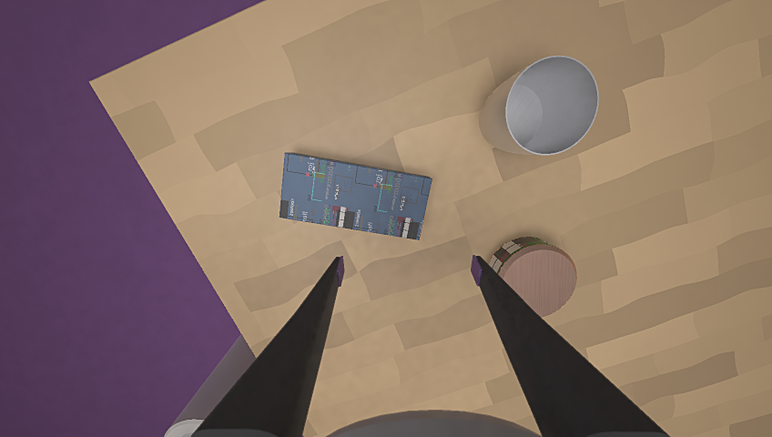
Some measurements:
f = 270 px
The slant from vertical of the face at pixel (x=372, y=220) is 90 degrees.
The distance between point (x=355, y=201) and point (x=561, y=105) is 0.21 m.
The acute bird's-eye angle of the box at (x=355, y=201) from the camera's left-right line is 10 degrees.
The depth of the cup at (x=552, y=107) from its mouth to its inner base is 0.07 m.
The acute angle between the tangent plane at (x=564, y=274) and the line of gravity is 90 degrees.
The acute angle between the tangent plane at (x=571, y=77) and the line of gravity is 1 degree.
